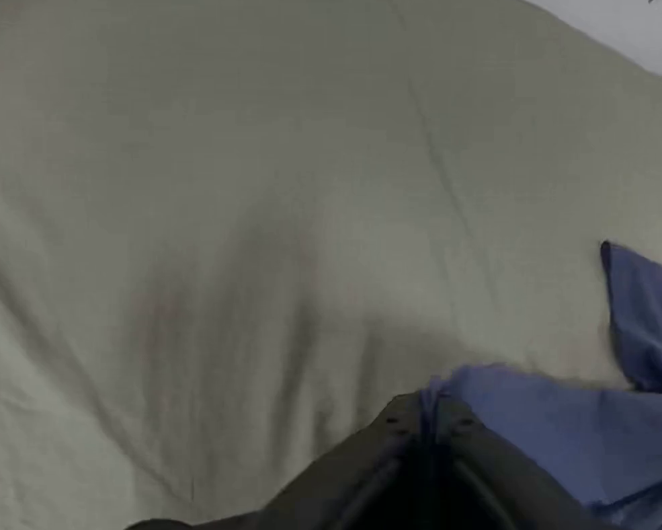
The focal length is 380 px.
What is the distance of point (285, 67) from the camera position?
337mm

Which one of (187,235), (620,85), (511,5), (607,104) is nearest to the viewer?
(187,235)

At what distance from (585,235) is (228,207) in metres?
0.31

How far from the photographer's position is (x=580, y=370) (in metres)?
0.23

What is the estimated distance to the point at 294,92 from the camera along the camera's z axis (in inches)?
12.61

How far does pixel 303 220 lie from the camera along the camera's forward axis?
0.844 ft

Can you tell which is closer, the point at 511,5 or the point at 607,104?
the point at 607,104

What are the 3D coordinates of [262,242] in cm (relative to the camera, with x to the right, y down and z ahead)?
(-4.4, -1.4, 24.5)

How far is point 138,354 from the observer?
20.1 cm

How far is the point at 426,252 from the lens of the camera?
25.9 cm

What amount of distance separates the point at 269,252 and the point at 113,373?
12.1cm

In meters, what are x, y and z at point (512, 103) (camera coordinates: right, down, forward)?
(0.205, -0.190, 0.382)

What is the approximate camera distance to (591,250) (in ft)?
0.95

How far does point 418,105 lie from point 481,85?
11.5 cm

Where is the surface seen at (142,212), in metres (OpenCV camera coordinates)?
(-0.129, -0.033, 0.242)

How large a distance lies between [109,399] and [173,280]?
80mm

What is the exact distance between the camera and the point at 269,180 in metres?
0.27

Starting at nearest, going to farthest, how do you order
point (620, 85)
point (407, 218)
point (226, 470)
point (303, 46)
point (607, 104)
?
point (226, 470) < point (407, 218) < point (303, 46) < point (607, 104) < point (620, 85)

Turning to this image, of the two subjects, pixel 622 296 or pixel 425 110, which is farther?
pixel 425 110

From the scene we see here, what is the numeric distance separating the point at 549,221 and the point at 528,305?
0.10 meters

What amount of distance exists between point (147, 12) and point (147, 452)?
440mm

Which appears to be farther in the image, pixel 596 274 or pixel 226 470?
pixel 596 274

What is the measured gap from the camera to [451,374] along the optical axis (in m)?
0.22
